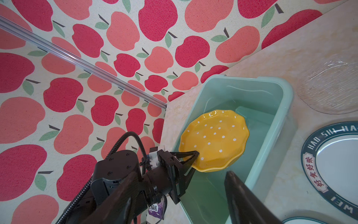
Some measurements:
Tell me which way, left or right, the TCP should go for the plastic bin located at (286, 101).
right
How far should the hand move laterally to line up with the yellow plate located at (214, 139), in cm?
right 10.0 cm
How far is the yellow plate located at (214, 139) from where the picture was taken, in cm?
35.5 cm
Along the gripper's pointing direction, how far is the fingertip plane from the plastic bin located at (286, 101), in cm?
14.5 cm
